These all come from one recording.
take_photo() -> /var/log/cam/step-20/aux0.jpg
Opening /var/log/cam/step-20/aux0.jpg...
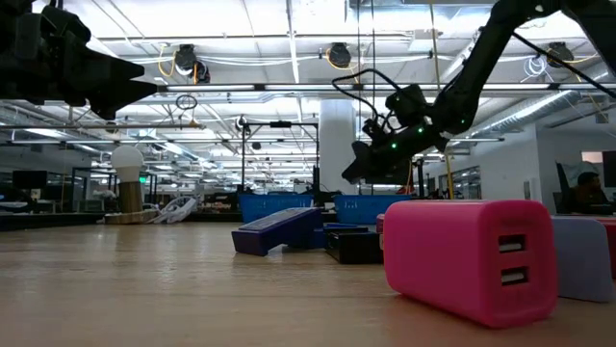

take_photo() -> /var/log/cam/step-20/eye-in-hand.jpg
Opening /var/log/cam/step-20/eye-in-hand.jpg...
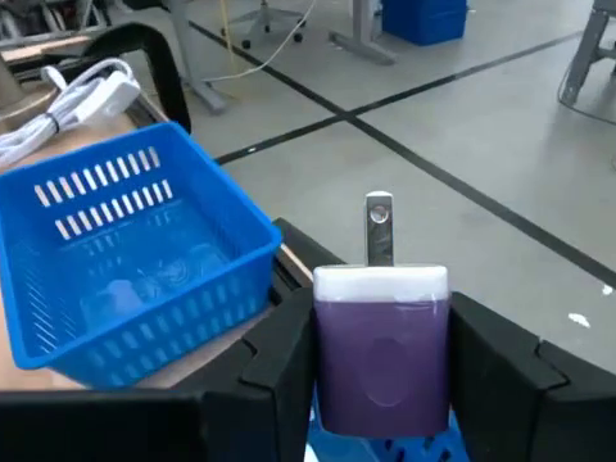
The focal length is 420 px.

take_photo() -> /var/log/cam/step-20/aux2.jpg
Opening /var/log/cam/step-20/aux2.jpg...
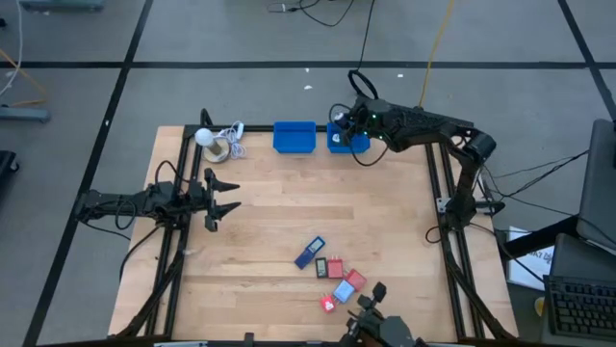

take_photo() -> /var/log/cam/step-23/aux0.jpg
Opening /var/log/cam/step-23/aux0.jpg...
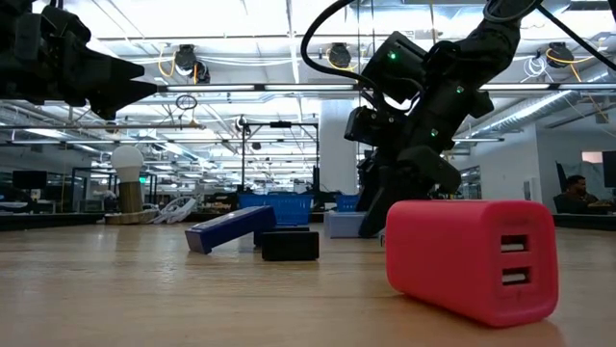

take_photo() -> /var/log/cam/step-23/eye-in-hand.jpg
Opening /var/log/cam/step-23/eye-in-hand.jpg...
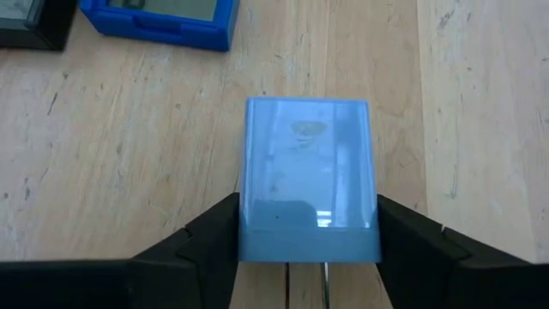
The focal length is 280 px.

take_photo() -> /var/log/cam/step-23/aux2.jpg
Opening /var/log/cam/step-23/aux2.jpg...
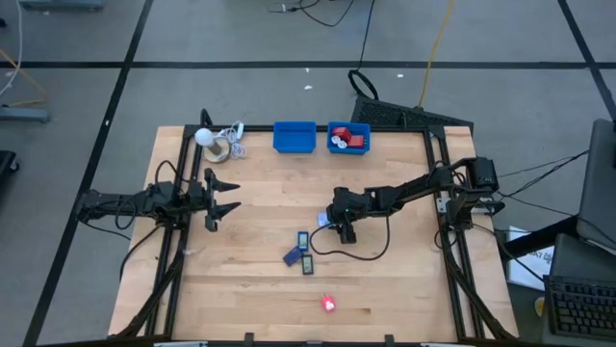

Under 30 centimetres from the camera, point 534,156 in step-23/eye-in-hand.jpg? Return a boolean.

true

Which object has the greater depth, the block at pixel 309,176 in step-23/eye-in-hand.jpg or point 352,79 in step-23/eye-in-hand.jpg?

point 352,79 in step-23/eye-in-hand.jpg

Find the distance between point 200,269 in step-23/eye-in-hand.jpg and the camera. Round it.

6 centimetres

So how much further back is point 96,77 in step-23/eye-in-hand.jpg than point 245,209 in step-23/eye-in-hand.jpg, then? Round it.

3 centimetres

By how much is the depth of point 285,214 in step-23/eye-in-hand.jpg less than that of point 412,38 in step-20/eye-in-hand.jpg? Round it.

269 centimetres

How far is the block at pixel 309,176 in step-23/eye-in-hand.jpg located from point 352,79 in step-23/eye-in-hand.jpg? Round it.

6 centimetres

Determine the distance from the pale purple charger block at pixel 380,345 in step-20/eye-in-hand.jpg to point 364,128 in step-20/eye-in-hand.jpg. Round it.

203 centimetres

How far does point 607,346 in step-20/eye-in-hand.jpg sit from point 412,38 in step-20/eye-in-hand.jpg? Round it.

235 centimetres

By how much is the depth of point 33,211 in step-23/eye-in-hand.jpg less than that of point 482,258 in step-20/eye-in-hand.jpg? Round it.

126 centimetres

